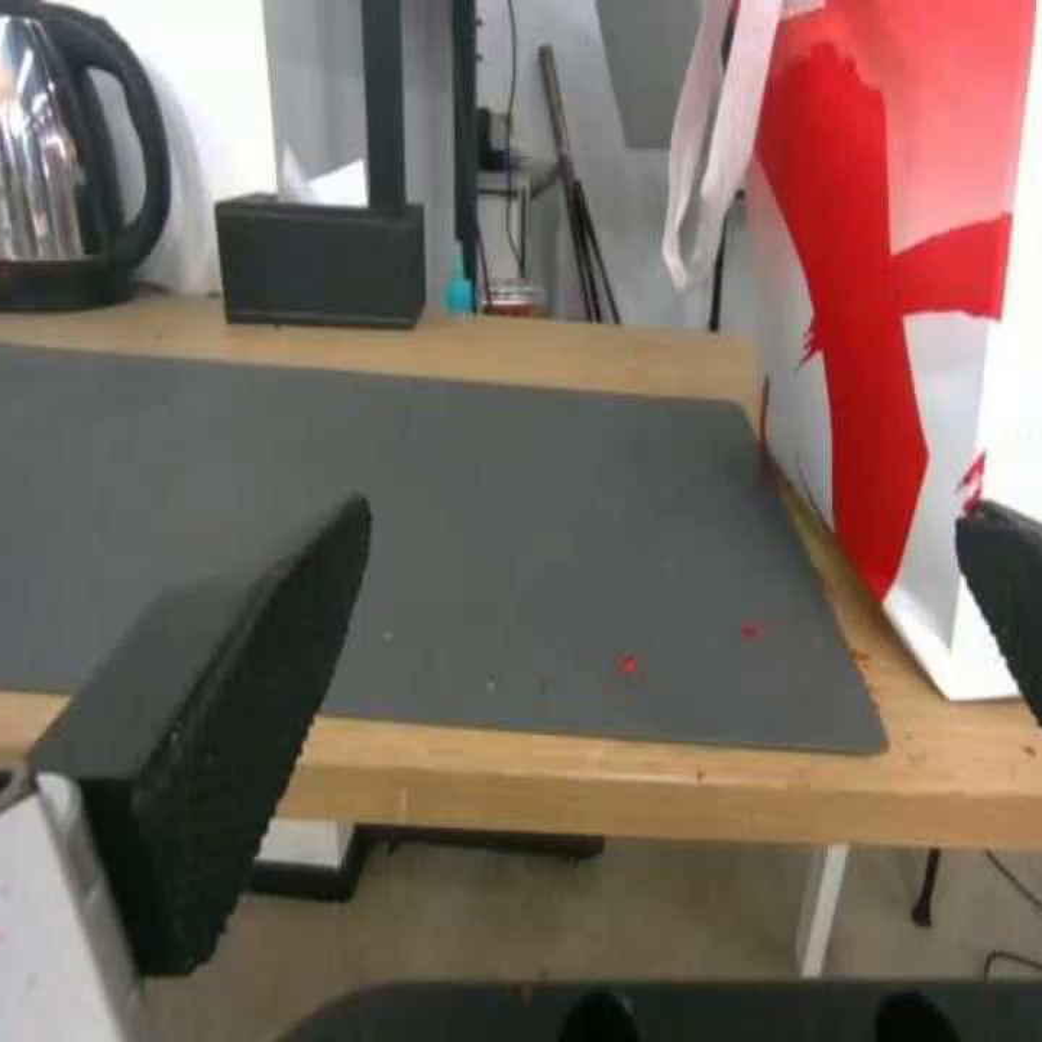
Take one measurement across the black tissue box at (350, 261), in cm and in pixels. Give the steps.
True span ~ 21.1 cm
Opposite edges: (220, 257), (424, 264)
Span in pixels = sqrt((424 - 220)**2 + (264 - 257)**2) = 204 px
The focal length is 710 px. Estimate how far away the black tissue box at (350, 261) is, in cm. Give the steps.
Depth = focal length * true span / span in pixels = 710 * 21.1 / 204 = 73.4 cm
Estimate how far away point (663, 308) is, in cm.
304.6
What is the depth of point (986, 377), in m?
0.289
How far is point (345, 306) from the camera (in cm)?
78.0
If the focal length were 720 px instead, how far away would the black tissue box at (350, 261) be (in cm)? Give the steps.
Depth = focal length * true span / span in pixels = 720 * 21.1 / 204 = 74.5 cm
